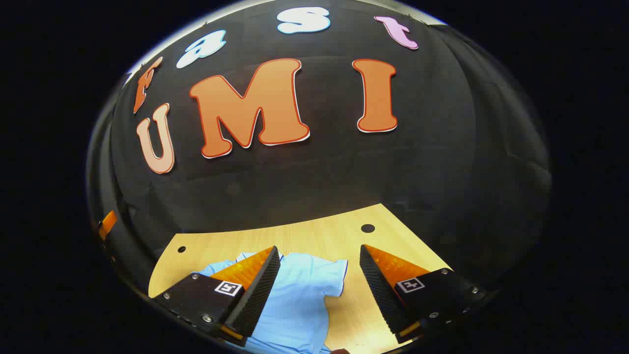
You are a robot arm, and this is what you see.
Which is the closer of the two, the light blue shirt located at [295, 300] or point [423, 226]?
the light blue shirt located at [295, 300]
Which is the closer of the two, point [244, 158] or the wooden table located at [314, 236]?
point [244, 158]
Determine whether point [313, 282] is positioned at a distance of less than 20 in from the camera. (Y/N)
Y
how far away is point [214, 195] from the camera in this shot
50.8 cm
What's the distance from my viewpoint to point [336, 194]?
60.1 cm
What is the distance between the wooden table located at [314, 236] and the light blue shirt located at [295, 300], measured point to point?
28.9 cm
